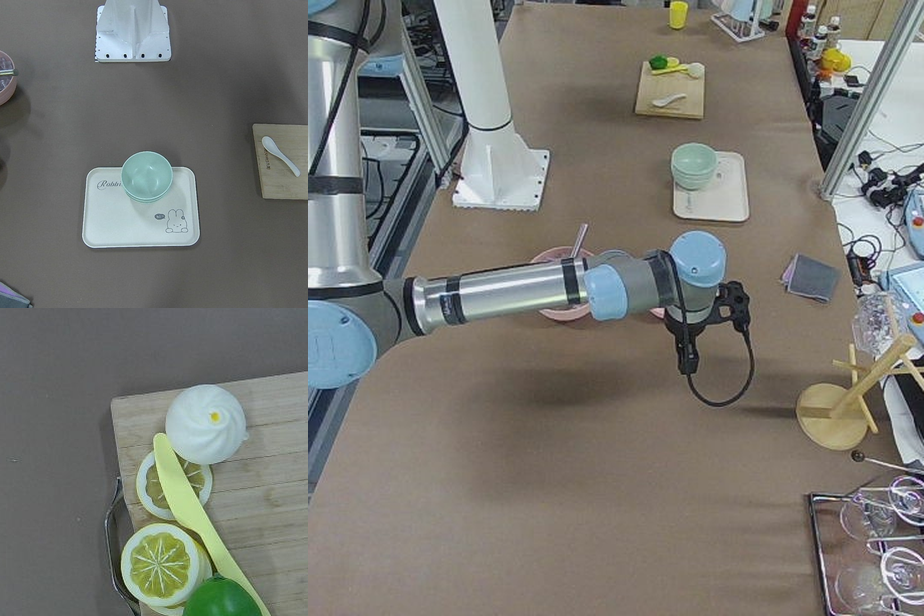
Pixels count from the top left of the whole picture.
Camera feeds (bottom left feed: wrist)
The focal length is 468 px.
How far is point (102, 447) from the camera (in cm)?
37.8
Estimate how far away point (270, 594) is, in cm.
35.6
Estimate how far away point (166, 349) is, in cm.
38.9
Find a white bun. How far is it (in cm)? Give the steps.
Location: (205, 422)
Endpoints: (189, 387), (223, 460)
Size in pixels = √((223 − 189)² + (460 − 387)²) = 81 px
Actual size ≈ 5.9 cm
Depth = focal length × actual size / size in pixels = 468 × 5.9 / 81 = 34.1 cm
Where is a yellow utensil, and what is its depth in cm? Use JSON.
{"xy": [199, 524], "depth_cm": 35.1}
